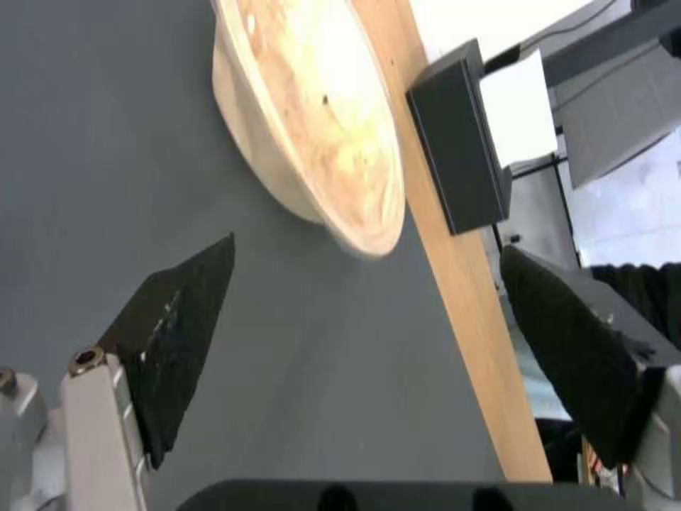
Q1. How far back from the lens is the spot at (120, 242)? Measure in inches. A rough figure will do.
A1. 8

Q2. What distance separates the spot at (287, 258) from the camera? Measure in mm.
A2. 291

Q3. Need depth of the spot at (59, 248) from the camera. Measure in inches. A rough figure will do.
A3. 7

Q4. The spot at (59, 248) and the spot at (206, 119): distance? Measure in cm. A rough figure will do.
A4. 11

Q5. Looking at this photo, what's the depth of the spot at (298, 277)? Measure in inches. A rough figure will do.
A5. 12

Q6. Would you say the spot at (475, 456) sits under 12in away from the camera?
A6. no

